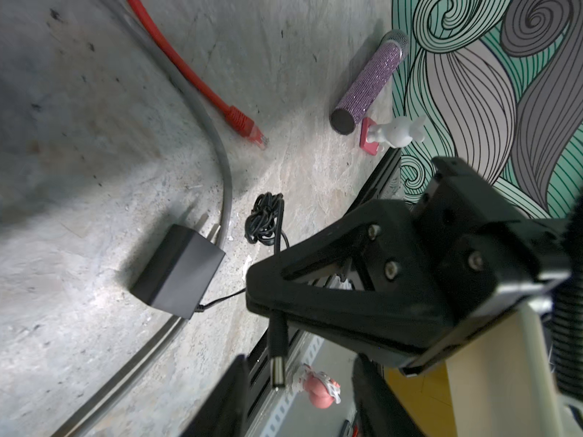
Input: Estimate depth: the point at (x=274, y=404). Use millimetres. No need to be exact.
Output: 300
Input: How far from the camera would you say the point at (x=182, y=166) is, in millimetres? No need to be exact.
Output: 173
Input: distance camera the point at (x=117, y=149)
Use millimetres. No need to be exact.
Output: 142
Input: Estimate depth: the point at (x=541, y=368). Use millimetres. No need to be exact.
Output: 77
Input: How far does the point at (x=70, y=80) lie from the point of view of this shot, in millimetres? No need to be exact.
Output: 123
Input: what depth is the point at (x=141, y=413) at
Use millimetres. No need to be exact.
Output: 171
